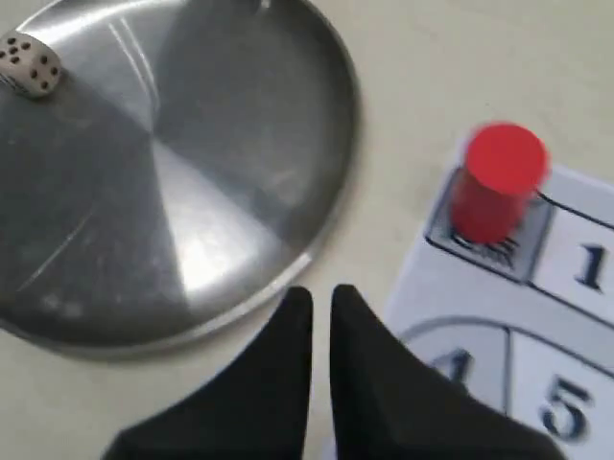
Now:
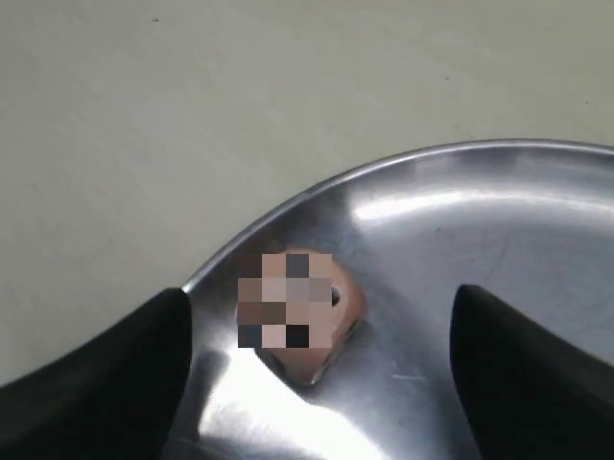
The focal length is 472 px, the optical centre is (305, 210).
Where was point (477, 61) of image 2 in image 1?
out of view
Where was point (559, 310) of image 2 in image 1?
[163, 41]
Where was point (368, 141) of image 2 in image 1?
out of view
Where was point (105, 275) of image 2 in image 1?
out of view
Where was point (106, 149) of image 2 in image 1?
out of view
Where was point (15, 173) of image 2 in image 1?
out of view
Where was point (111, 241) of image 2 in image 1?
out of view
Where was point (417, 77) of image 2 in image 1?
out of view
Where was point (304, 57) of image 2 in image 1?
out of view
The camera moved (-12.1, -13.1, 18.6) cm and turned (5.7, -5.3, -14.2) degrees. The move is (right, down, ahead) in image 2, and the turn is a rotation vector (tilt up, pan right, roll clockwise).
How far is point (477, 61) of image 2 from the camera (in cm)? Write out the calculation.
Match in image 1: out of view, so can't triangulate
Estimated depth ≈ 22.3 cm
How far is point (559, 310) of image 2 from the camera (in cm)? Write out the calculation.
Match in image 1: (163, 41)
Lens distortion: small
Without the rotation = (163, 41) rotated by (-5.7, 5.3, 14.2) degrees = (250, 72)
Parallax in x = 250 - 559 = -309 px
Pixels from centre = 250 - 305 = -55 px
Depth = (focal length * move right - pixels from centre * move ahead) / parallax = (472 * (-12.1) - (-55) * 18.6) / (-309) = (-5711.2 - (-1023)) / (-309) = -4688.2 / (-309) = 15.2 cm
